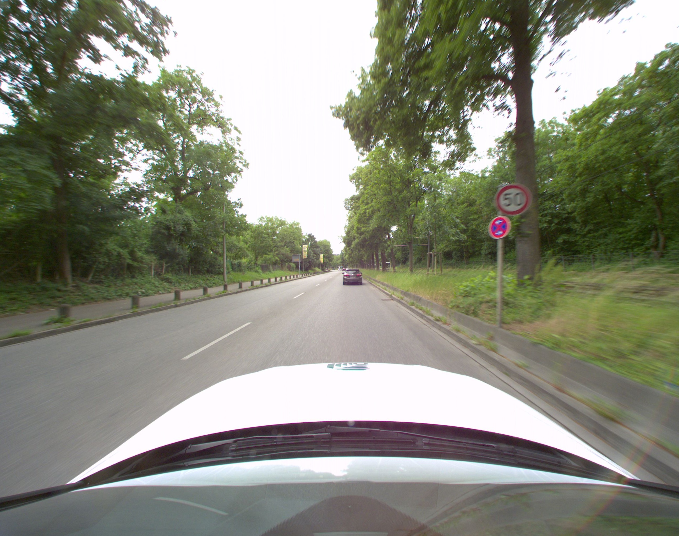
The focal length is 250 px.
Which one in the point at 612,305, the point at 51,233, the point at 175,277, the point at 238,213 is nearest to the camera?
the point at 612,305

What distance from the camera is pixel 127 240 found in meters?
16.8

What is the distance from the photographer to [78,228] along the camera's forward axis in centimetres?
1117

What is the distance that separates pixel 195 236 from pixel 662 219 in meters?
33.8

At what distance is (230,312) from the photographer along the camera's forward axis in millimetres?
9024

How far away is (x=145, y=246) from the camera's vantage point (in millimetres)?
18511

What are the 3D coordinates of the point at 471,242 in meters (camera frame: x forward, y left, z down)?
(36.98, -18.50, -3.45)

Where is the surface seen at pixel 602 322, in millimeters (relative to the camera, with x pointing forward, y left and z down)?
(4141, -4217, 903)

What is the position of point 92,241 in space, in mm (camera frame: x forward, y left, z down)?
(12619, 12509, -1229)

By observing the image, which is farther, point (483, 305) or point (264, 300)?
point (264, 300)

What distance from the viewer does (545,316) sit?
14.3 ft

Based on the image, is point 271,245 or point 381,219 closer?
point 381,219

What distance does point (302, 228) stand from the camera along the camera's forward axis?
77.4 meters

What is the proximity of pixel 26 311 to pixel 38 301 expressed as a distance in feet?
3.52

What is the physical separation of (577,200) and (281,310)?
26.2 metres

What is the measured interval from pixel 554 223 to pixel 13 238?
33072mm

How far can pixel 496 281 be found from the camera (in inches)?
258

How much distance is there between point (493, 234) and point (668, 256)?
19.7 meters

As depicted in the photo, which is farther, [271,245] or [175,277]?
[271,245]

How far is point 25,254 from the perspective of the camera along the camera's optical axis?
1104cm

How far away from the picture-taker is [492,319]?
534cm

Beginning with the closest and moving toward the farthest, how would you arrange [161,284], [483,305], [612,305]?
1. [612,305]
2. [483,305]
3. [161,284]

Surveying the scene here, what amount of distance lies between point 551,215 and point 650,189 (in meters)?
6.04
